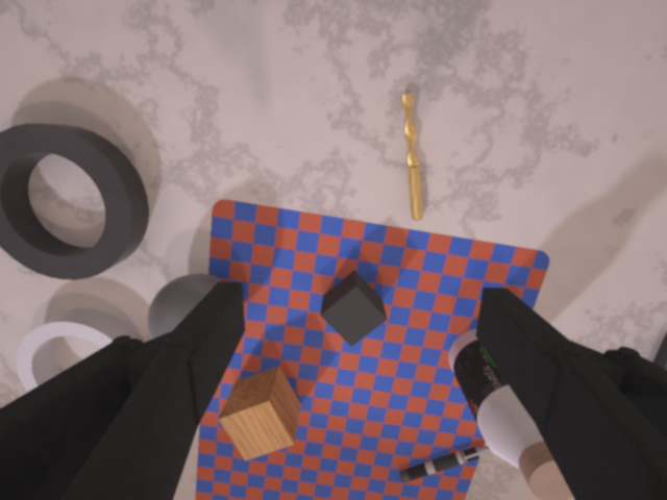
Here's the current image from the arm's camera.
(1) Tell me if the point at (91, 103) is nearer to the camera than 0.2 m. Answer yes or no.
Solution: No.
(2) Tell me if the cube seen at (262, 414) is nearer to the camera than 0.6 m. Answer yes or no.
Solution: Yes.
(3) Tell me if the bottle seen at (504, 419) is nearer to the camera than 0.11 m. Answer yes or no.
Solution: No.
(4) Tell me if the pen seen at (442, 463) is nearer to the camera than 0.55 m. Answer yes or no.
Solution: Yes.
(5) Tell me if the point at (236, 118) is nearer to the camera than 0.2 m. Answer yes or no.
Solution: No.
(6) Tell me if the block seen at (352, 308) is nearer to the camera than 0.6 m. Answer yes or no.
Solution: Yes.
